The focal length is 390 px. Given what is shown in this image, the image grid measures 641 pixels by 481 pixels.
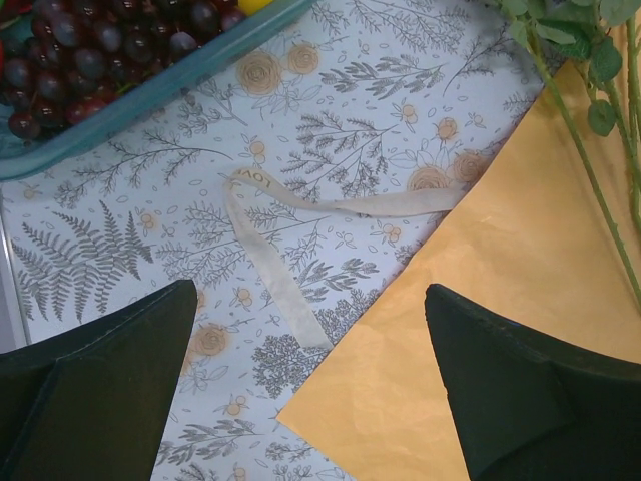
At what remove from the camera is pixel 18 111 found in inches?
11.41

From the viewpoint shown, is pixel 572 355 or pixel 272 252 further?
pixel 272 252

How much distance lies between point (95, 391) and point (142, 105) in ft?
0.753

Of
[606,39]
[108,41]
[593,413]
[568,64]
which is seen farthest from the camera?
[568,64]

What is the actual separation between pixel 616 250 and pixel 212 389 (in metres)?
0.391

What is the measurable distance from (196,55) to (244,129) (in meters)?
0.092

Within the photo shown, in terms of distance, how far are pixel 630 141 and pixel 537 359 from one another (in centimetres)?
37.5

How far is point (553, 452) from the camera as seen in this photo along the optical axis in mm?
71

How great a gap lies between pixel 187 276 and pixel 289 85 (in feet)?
0.630

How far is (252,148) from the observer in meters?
0.348

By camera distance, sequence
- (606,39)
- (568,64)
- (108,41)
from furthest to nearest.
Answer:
(568,64) → (606,39) → (108,41)

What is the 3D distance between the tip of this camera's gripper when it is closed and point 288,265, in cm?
20.4

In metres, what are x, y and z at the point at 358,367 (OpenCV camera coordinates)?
(0.041, 0.112, 0.357)

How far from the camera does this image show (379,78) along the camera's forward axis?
34.8 centimetres

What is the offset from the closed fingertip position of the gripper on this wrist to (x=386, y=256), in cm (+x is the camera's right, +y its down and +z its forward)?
(6.8, -0.7, 20.5)

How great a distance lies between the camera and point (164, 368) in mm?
120

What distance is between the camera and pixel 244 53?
1.127ft

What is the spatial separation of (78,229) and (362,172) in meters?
0.258

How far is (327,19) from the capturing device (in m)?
0.345

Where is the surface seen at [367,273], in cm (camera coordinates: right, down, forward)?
(4.9, 2.6, 35.5)

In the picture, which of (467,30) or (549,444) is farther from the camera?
(467,30)

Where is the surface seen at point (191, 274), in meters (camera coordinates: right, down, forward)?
(-0.108, 0.027, 0.351)

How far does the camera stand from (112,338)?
9.0cm

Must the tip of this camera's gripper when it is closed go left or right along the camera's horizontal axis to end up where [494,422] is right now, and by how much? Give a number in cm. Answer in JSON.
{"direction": "right", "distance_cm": 4.5}

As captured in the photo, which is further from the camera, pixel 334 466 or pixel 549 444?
pixel 334 466

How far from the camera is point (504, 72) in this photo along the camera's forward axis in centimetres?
35.0

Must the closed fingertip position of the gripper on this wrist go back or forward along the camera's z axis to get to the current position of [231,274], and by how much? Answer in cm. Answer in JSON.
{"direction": "forward", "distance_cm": 20.3}
